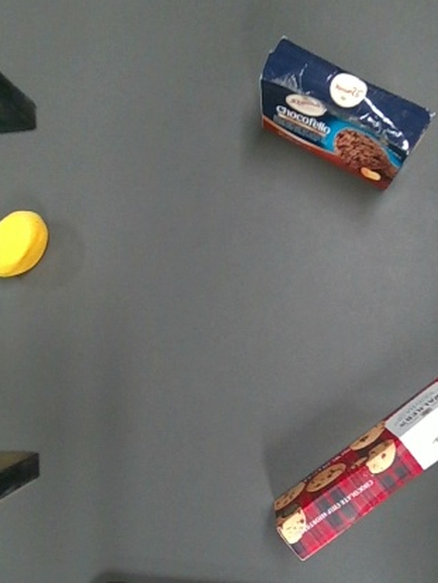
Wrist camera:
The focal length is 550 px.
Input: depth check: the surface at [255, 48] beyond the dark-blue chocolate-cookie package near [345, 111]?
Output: Yes.
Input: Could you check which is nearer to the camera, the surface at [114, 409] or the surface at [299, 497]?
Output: surface at [299, 497]
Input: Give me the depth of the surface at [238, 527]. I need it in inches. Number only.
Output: 22.8
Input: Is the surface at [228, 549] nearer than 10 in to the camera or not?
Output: No.
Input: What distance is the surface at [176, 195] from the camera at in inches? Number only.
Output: 24.3
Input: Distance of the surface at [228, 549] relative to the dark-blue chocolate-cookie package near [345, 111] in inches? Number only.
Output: 18.1
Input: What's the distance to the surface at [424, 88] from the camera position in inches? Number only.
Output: 23.4
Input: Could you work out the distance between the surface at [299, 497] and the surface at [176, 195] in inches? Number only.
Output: 13.6
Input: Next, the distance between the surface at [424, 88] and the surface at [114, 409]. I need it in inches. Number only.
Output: 19.0
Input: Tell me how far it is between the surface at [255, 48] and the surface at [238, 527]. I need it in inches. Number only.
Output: 20.7
